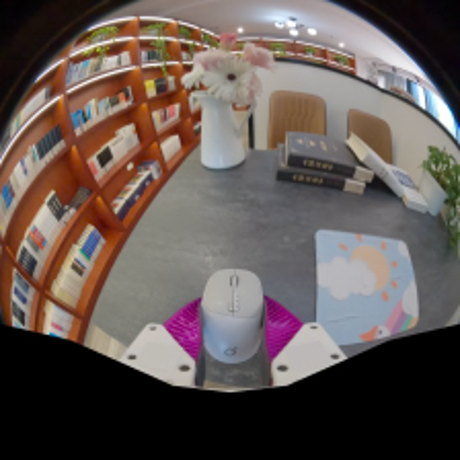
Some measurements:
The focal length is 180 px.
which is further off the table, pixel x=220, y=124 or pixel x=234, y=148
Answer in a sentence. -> The one that's higher is pixel x=220, y=124.
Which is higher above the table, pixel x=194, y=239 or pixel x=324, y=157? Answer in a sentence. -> Of pixel x=194, y=239 and pixel x=324, y=157, pixel x=324, y=157 is higher.
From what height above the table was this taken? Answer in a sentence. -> The lens's height over the table is 24.8 cm.
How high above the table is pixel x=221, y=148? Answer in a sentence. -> Relative to the table, the height of pixel x=221, y=148 is 5.8 cm.
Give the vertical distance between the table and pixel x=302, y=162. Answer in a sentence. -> Relative to the table, the height of pixel x=302, y=162 is 4.8 cm.
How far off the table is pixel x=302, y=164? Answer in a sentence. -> Measured up from the table, pixel x=302, y=164 is at 4.3 cm.
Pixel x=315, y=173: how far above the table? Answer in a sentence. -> Pixel x=315, y=173 is 3.0 cm above the table.
